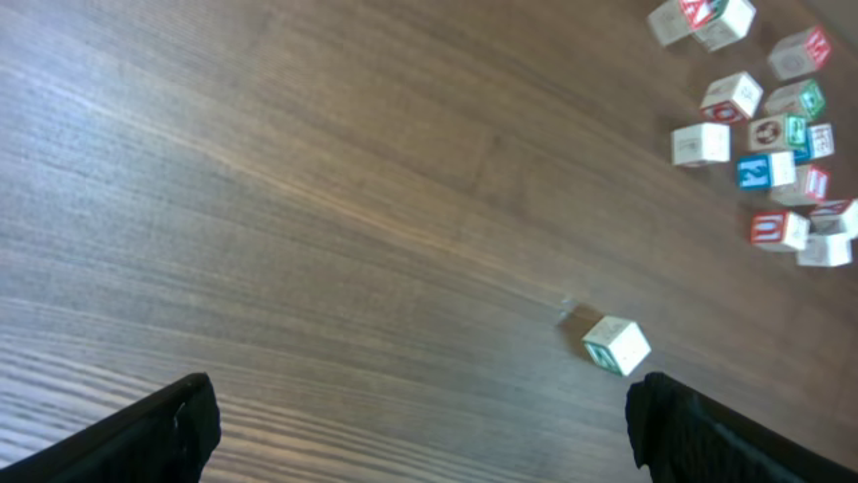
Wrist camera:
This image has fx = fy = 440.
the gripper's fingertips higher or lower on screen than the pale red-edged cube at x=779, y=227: lower
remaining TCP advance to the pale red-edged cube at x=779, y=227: 28.5 centimeters
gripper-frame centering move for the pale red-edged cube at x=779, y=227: right: 31.7 centimeters; down: 8.7 centimeters
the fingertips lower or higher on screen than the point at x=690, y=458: higher
